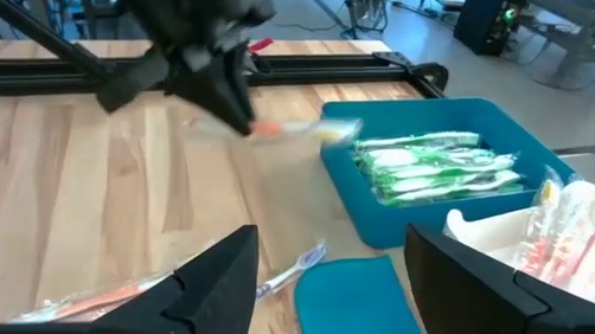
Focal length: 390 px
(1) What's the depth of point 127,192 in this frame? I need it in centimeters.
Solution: 40.9
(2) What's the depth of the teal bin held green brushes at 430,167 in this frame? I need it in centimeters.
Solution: 44.6
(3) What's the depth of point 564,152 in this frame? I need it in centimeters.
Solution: 217.5
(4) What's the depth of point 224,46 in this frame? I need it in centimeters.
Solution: 31.9
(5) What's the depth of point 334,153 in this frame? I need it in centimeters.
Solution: 43.9
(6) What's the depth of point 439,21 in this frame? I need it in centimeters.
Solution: 378.6
